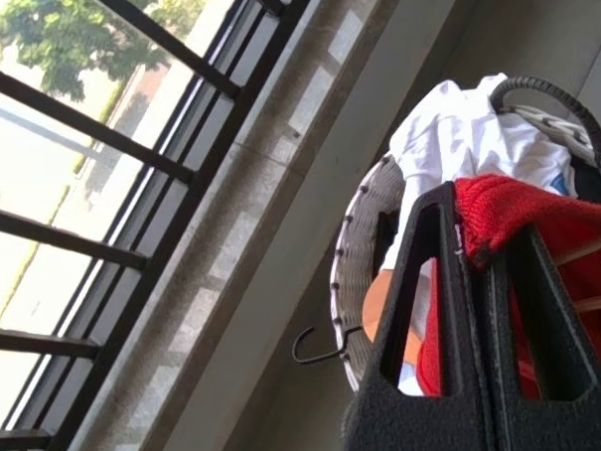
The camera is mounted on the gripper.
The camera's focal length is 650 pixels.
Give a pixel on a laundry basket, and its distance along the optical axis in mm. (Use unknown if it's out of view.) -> <359, 263>, 778 mm
